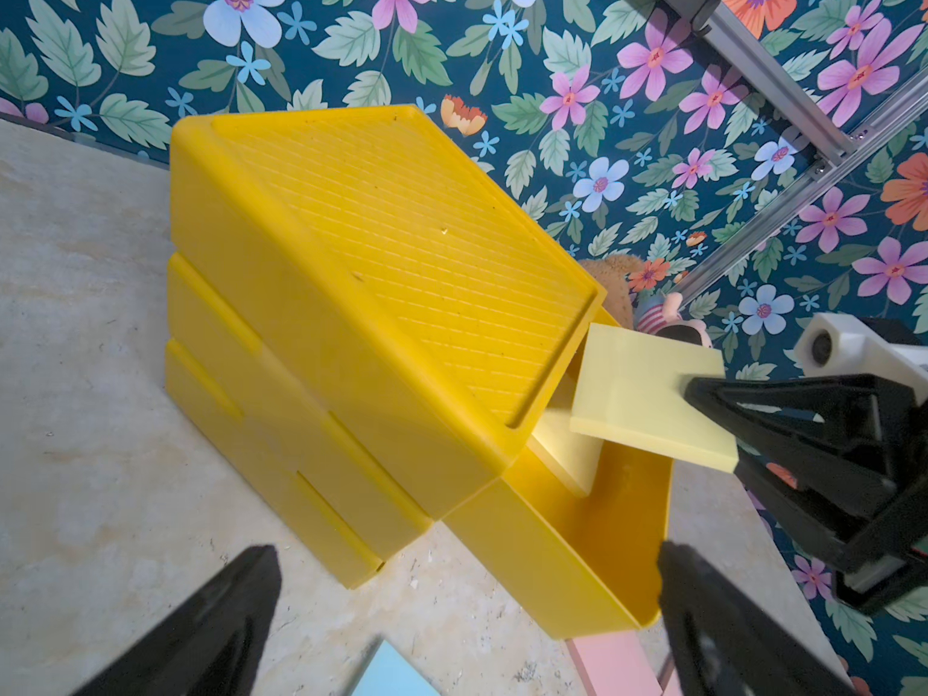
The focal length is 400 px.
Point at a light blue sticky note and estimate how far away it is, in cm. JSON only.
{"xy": [395, 674], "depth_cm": 28.5}
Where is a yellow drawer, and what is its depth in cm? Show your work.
Pixel: (286, 418)
Endpoints: (168, 299), (403, 547)
Apparent size = sqrt((403 - 168)^2 + (547 - 299)^2) = 342 px
Real size: about 18.7 cm
Depth = focal length * real size / apparent size = 400 * 18.7 / 342 = 21.9 cm
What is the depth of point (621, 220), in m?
0.700
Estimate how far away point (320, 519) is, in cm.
26.8
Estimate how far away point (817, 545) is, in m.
0.164
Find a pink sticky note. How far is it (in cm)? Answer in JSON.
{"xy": [609, 657], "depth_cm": 38.3}
